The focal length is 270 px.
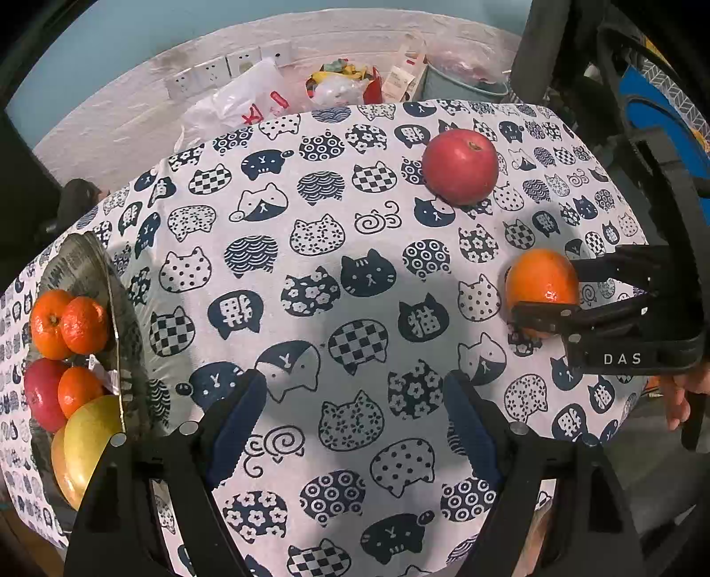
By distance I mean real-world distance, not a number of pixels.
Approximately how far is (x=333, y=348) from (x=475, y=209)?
0.596ft

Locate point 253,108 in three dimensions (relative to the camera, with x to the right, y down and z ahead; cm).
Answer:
(-22.4, -42.6, 46.9)

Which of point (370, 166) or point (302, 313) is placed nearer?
point (302, 313)

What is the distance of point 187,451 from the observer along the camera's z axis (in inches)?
2.37

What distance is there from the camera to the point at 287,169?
21.5 cm

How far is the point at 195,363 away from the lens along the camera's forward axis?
14.9cm

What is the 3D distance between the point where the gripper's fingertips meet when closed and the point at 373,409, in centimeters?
5.0

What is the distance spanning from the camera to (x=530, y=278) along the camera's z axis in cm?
15.8

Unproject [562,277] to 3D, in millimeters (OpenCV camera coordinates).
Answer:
(146, -16, 149)

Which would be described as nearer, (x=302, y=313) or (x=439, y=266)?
(x=302, y=313)

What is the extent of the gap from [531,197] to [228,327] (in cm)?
32.0

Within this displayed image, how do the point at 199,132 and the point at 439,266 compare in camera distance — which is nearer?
the point at 439,266

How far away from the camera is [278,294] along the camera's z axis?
18.2 centimetres

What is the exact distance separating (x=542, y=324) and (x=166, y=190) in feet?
1.00

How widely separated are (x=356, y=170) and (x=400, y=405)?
0.20 meters

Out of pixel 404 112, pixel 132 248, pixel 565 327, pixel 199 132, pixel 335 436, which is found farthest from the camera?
pixel 199 132

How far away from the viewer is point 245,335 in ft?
0.55

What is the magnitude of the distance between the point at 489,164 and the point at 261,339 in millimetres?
219

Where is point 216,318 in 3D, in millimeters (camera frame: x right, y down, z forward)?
(-91, 12, 165)

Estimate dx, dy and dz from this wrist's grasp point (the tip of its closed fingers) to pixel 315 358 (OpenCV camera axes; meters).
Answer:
(-0.024, 0.003, 0.040)

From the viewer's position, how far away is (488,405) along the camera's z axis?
8.3 centimetres

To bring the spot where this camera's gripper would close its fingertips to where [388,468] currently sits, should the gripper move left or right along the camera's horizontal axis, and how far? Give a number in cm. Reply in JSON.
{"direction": "right", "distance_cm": 2.2}

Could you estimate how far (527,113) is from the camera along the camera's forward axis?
0.27 metres

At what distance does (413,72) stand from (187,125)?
1.931 ft

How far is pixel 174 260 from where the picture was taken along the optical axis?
16.9cm

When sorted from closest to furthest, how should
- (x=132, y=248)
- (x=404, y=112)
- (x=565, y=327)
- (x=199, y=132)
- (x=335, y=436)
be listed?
(x=565, y=327)
(x=335, y=436)
(x=132, y=248)
(x=404, y=112)
(x=199, y=132)

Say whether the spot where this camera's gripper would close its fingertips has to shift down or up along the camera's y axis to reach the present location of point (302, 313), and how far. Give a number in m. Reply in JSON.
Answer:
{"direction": "up", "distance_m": 0.026}
